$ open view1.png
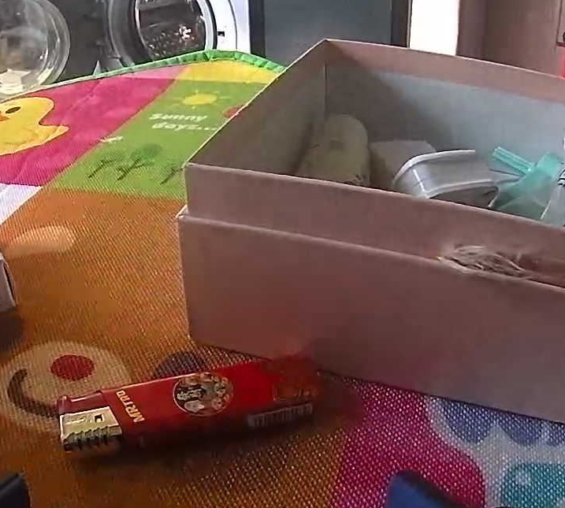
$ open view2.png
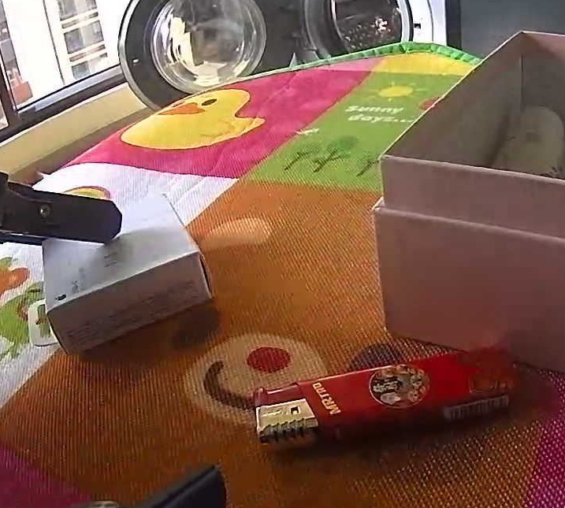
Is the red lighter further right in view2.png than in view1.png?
Yes.
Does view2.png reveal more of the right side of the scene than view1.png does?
No.
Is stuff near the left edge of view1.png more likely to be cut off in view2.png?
No.
